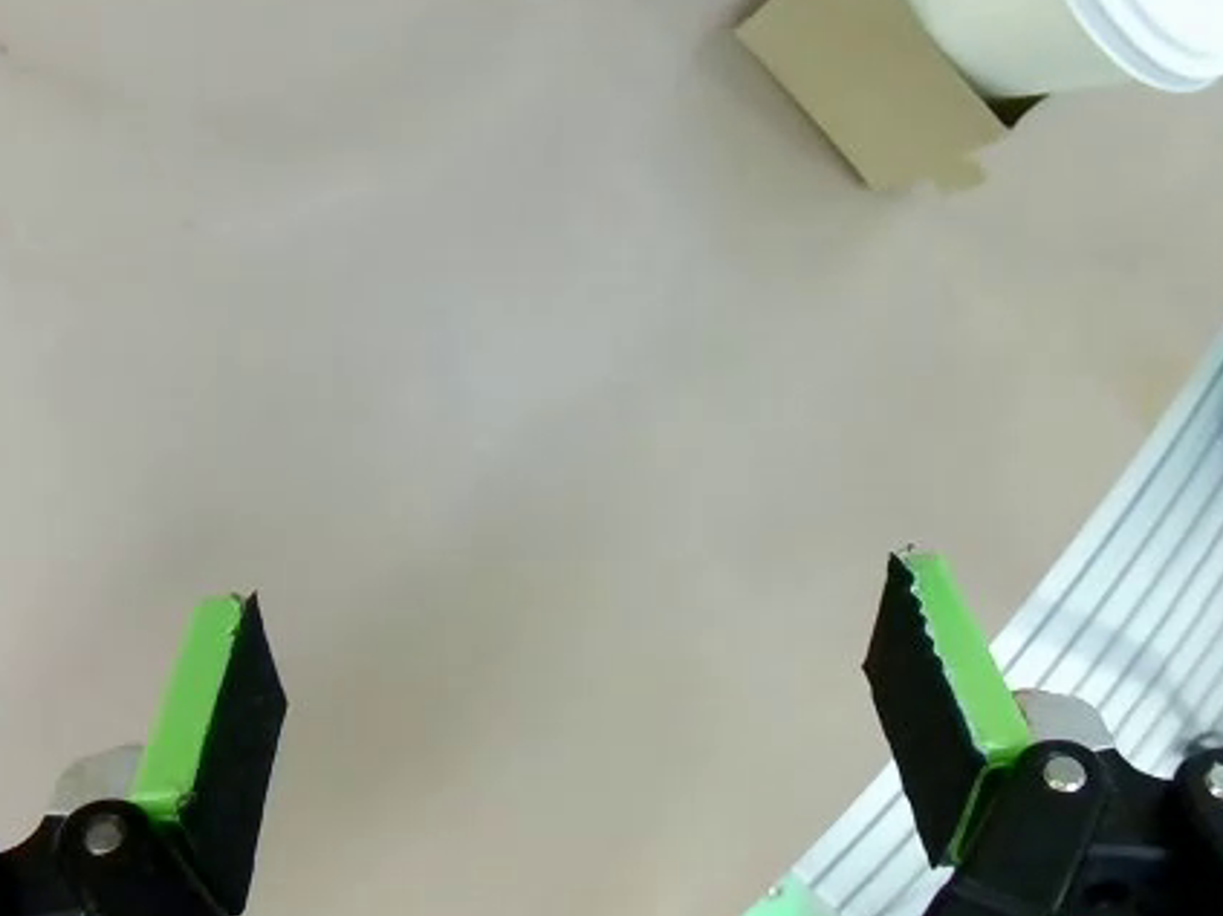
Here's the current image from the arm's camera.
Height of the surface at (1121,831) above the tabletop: 28.5 centimeters
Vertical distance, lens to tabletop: 35.6 centimeters
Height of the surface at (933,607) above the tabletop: 25.2 centimeters
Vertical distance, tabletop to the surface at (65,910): 26.0 centimeters
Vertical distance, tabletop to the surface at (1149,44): 16.8 centimeters
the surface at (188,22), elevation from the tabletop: 0.0 centimeters
